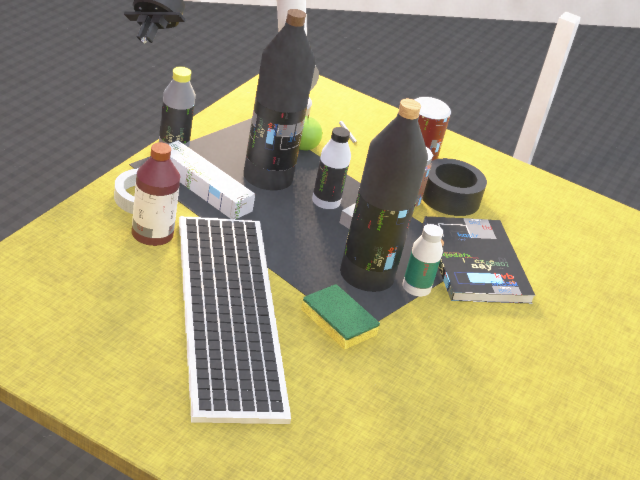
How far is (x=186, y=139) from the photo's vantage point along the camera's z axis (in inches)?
74.58

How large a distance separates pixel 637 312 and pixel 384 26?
2.752 m

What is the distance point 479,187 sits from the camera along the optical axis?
1.891 metres

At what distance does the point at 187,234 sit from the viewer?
5.531ft

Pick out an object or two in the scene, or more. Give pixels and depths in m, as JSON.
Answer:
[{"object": "bottle", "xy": [332, 170], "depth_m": 1.793}]

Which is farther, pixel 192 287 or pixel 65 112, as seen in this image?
pixel 65 112

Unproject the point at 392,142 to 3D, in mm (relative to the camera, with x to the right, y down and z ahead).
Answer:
(103, -139, 1541)

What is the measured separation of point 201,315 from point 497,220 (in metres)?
0.596

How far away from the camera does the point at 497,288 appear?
171.4cm

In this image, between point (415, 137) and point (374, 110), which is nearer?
point (415, 137)

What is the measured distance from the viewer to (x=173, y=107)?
6.055ft

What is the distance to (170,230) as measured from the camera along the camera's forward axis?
168.0 centimetres

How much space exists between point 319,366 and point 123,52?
249.5cm

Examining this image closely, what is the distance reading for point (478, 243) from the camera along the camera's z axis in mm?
1804

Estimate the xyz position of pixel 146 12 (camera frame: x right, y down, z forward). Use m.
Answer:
(-0.295, -0.387, 1.842)

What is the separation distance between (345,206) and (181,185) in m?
0.281

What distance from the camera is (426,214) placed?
6.171 ft
